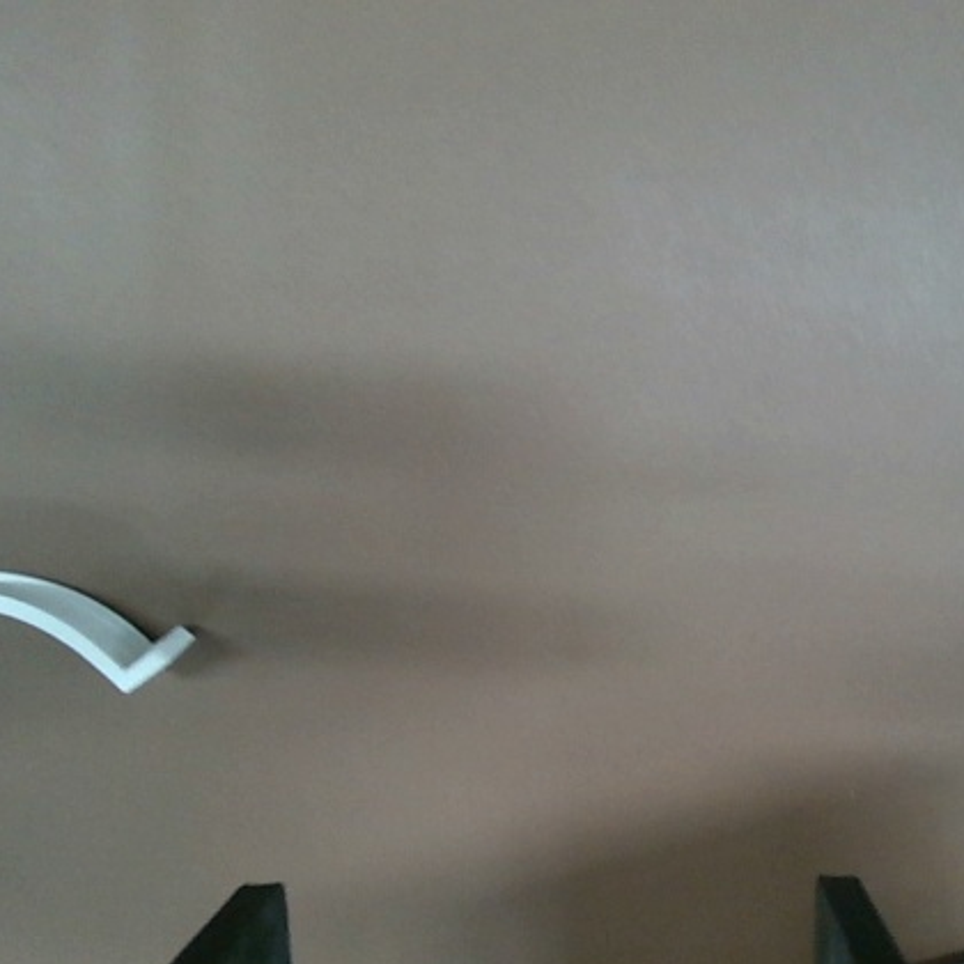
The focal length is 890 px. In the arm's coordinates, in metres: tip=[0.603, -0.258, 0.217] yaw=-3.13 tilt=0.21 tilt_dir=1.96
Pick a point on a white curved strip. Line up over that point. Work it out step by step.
White curved strip: at (97, 632)
Spot straight below the gripper: (545, 559)
Offset right in the picture ~ -0.179 m
Offset up in the picture ~ -0.016 m
Picture right, in the arm's axes = (cos(yaw), sin(yaw)) = (cos(-3.13), sin(-3.13)) = (-1.000, -0.012)
Picture up, in the arm's axes = (-sin(yaw), cos(yaw)) = (0.012, -1.000)
Move = offset right * picture right + offset up * picture up = -0.179 * (-1.000, -0.012) + (-0.016) * (0.012, -1.000) = (0.179, 0.018) m
Goal = tip + move = (0.603, -0.258) + (0.179, 0.018) = (0.782, -0.240) m
Length of the move = sqrt(0.179**2 + 0.018**2) = 0.180 m
Lined up before moving (within 0.02 m)? 0.180 >= 0.02, so no
